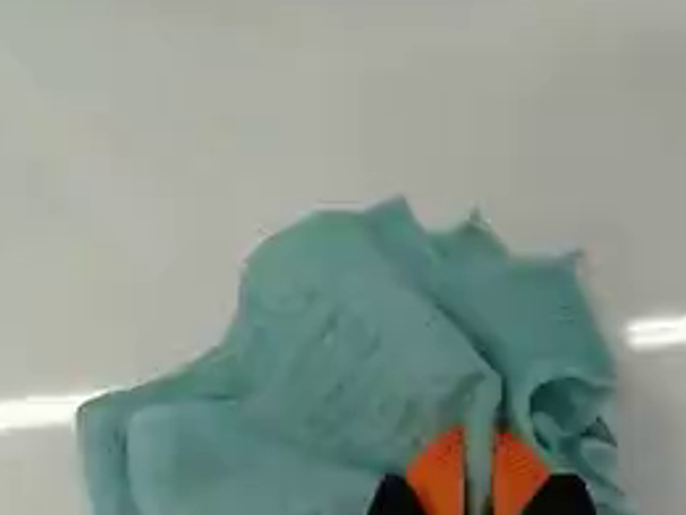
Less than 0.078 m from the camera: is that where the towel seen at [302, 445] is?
no
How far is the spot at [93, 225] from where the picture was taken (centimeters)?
31.6 cm
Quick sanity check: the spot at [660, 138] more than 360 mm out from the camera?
no
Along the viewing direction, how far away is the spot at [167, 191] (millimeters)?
319 mm
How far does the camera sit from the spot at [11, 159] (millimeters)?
347 mm
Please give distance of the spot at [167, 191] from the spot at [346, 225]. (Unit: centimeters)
13.3 cm
